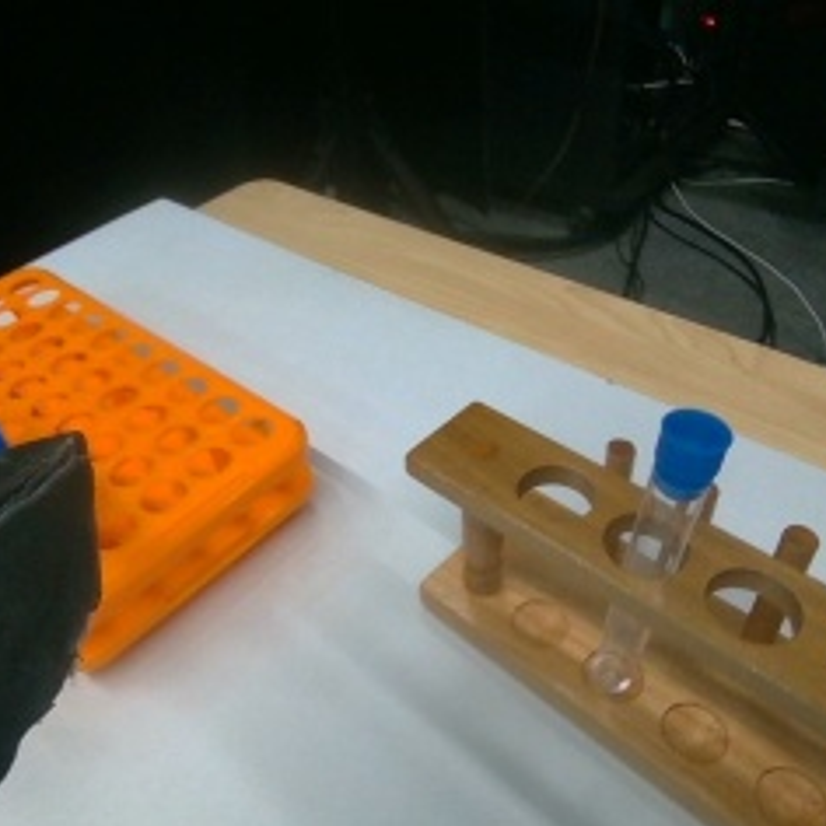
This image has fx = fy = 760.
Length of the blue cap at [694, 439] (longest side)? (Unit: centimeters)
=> around 2.1 centimeters
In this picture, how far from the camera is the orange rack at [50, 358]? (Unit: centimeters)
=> around 36.8 centimeters
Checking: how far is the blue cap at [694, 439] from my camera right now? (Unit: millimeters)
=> around 180 millimeters
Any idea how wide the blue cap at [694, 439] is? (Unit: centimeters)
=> around 1.4 centimeters
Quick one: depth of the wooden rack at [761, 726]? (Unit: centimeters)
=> around 23.5 centimeters
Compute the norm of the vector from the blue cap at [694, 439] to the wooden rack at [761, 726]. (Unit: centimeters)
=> around 11.5 centimeters
